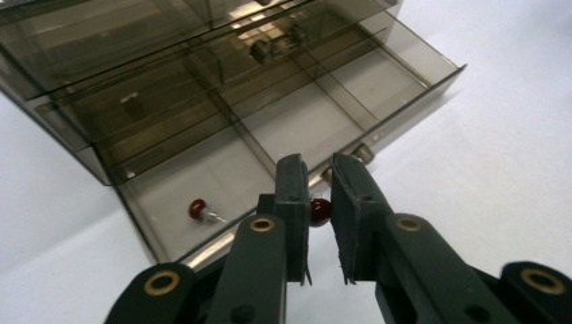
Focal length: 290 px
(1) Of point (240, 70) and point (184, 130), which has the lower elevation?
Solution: Point (184, 130) is lower.
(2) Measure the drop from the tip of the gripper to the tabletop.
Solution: I'd estimate 2.4 in.
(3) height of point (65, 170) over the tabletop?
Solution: It's 0.0 in up.
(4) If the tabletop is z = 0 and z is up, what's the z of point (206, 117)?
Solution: It's 0.8 in up.
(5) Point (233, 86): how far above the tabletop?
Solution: Its height is 1.4 in.
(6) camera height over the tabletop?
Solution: It's 6.4 in up.
